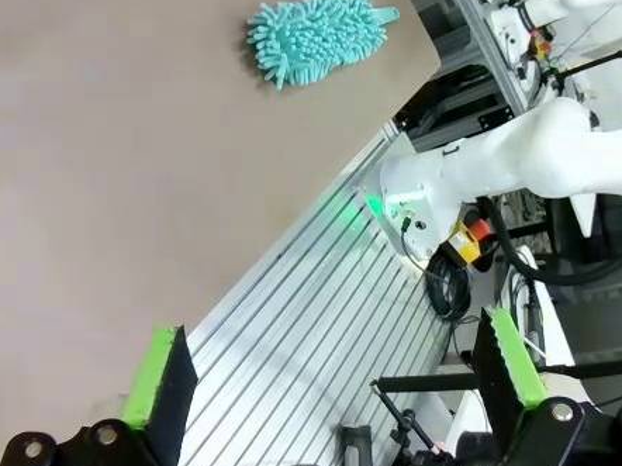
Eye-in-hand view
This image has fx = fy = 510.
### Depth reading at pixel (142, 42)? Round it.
49 cm

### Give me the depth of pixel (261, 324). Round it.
72 cm

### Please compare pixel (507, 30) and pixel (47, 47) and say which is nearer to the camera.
pixel (47, 47)

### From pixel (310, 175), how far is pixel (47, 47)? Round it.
35 cm

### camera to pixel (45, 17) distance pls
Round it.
41 cm

